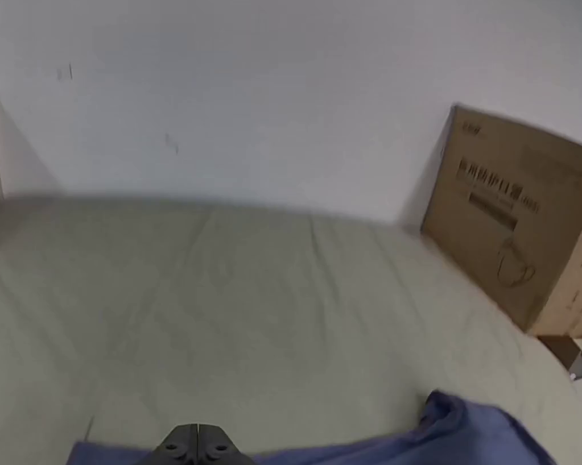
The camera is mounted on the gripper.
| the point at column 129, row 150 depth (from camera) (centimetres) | 85.9 |
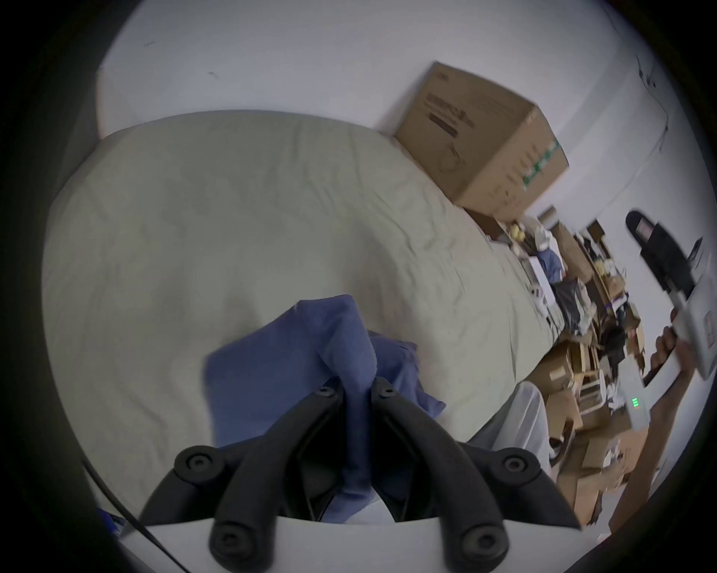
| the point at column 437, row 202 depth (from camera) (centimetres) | 62.2 |
